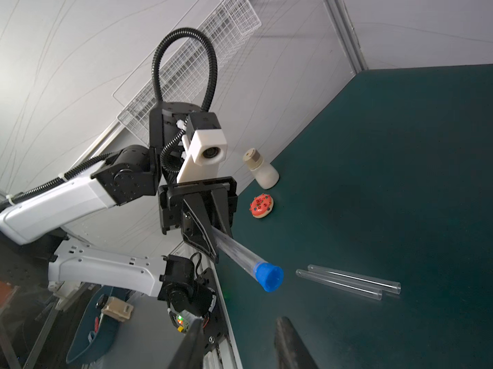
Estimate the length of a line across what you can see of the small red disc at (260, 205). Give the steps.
Actual span ≈ 6.8 cm
Edges: (251, 212), (272, 199)
Span in pixels = √((272 - 251)² + (212 - 199)²) = 25 px
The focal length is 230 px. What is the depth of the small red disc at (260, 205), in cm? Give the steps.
Distance from the camera = focal length × actual span / span in pixels = 230 × 6.8 / 25 = 62.6 cm
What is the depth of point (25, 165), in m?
0.617
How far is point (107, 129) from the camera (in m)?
0.624
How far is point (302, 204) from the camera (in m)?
0.569
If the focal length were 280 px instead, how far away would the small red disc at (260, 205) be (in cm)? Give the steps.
Distance from the camera = focal length × actual span / span in pixels = 280 × 6.8 / 25 = 76.2 cm
